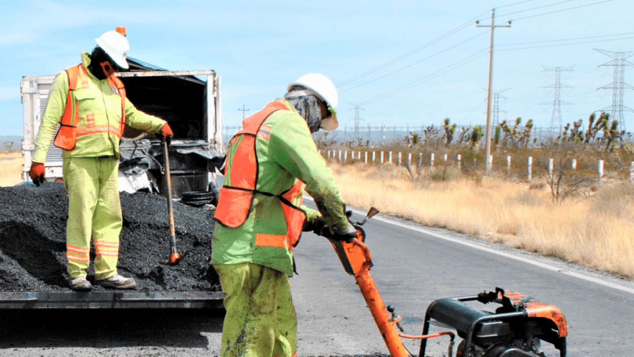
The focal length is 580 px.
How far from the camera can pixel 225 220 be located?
268cm

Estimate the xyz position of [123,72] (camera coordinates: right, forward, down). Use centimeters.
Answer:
(-276, 822, -152)

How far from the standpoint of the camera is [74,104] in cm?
436

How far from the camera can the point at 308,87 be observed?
2.94 metres

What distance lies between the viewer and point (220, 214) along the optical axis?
107 inches

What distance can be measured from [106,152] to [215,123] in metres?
4.31

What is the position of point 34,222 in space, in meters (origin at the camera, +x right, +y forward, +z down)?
(-2.64, 5.39, 0.41)

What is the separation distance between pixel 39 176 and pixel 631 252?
6.98m

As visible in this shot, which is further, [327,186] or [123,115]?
[123,115]

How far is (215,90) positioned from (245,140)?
6.24m

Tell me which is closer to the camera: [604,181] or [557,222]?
[557,222]

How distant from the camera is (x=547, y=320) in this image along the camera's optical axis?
3.00 m

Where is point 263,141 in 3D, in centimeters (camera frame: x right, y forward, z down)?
(-25, 266, -17)

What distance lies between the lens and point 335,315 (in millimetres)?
5105

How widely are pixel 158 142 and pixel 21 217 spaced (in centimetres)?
266

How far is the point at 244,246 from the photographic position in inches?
106

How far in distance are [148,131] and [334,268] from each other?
3.16 metres

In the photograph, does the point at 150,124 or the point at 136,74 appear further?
the point at 136,74

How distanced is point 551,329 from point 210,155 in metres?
5.90

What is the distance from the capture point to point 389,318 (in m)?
2.87

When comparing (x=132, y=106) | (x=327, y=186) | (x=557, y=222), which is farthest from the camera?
(x=557, y=222)

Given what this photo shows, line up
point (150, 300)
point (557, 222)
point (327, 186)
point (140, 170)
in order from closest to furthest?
point (327, 186) < point (150, 300) < point (140, 170) < point (557, 222)

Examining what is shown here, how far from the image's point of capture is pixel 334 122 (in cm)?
312
